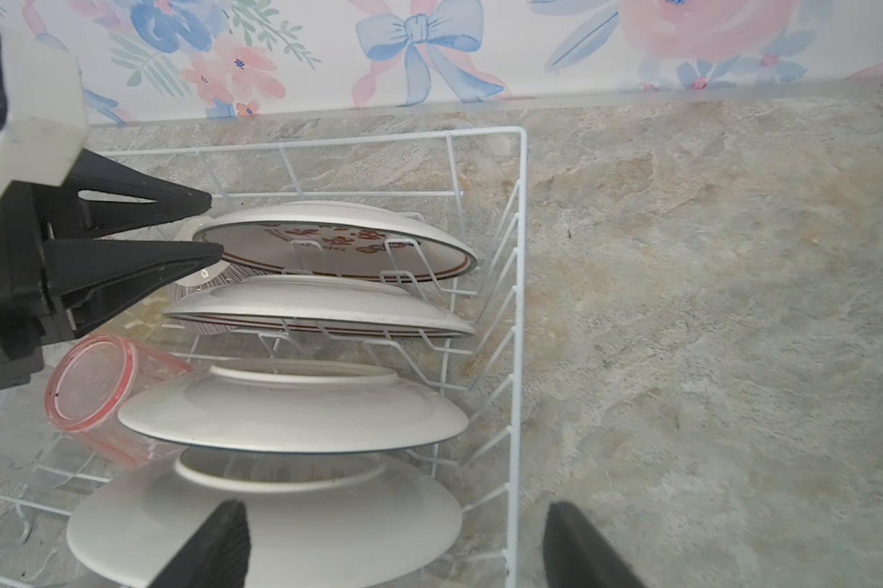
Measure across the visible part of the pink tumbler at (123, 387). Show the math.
Real span ≈ 7.7 cm
Endpoints: (101, 455), (138, 344)
Apparent span = sqrt((138 - 101)^2 + (455 - 344)^2) = 117 px
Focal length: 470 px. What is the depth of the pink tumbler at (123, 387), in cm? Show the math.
Depth = focal length * real span / apparent span = 470 * 7.7 / 117 = 30.9 cm
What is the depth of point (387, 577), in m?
0.175
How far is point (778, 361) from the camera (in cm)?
31.6
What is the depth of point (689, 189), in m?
0.407
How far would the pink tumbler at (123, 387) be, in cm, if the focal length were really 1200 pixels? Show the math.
Depth = focal length * real span / apparent span = 1200 * 7.7 / 117 = 79.0 cm
